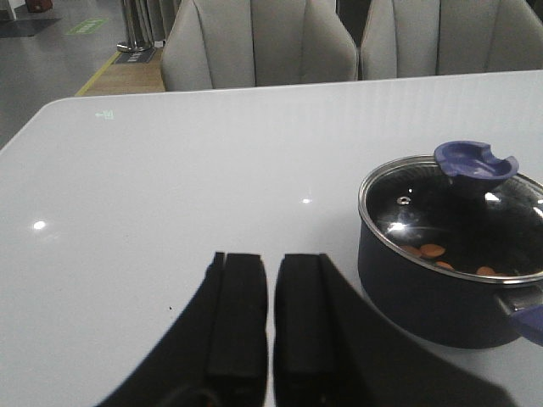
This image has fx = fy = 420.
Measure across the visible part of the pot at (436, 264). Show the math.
Real size: about 16.4 cm
Opposite edges: (450, 142), (450, 345)
Size in pixels = 345 - 142 = 203 px
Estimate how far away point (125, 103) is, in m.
0.800
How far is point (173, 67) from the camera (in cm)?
99.8
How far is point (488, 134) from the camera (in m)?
0.660
